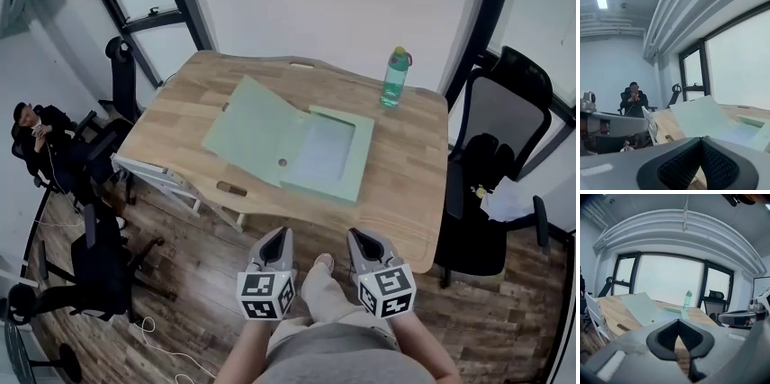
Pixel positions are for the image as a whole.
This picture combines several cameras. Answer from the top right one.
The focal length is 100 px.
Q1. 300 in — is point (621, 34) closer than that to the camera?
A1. yes

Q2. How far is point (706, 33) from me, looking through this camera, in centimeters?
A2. 135.0 cm

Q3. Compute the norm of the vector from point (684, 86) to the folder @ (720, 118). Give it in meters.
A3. 1.952 m

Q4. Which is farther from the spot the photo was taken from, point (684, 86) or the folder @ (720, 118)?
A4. point (684, 86)

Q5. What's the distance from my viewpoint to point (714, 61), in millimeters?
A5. 1436 mm

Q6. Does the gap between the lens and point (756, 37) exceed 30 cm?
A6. yes

